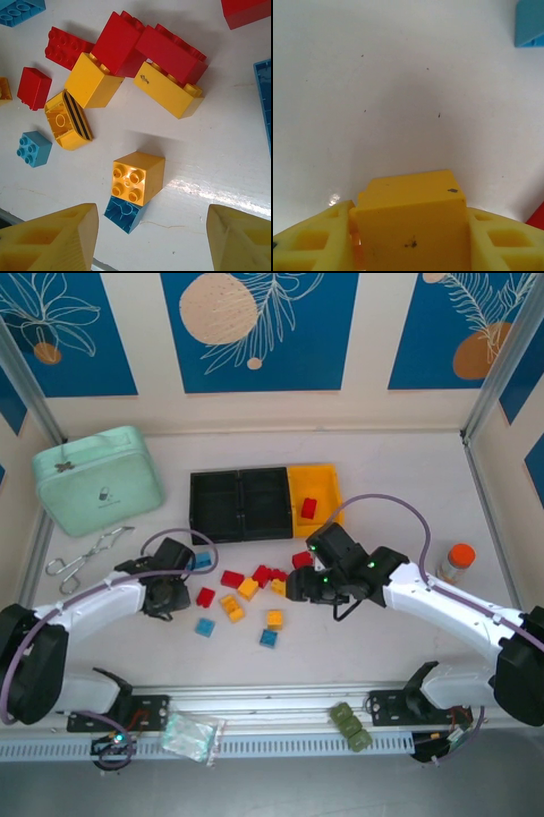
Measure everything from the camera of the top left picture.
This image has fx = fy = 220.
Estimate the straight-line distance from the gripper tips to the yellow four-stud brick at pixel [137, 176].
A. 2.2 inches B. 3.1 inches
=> B.
